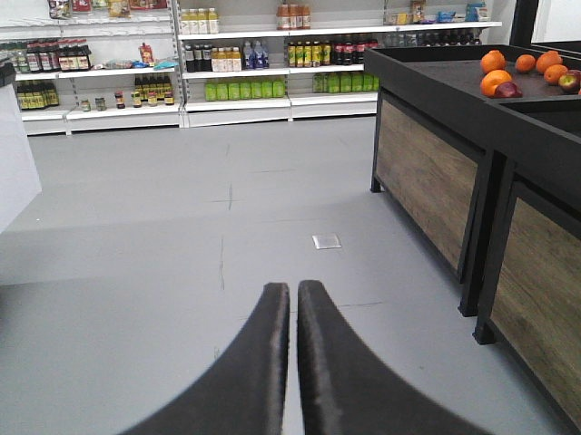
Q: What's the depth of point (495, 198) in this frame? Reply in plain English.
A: The distance between the lens and point (495, 198) is 1.31 meters.
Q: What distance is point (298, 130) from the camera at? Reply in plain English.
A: Seen from the camera, point (298, 130) lies at a depth of 3.75 meters.
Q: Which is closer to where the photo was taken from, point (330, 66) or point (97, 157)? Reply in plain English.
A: Measured from the camera, the closer of point (330, 66) and point (97, 157) is point (97, 157).
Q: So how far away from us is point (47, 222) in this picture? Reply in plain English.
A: From the lens, point (47, 222) is about 2.33 meters away.
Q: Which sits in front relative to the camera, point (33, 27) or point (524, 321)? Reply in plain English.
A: Of point (524, 321) and point (33, 27), the one nearer the lens is point (524, 321).
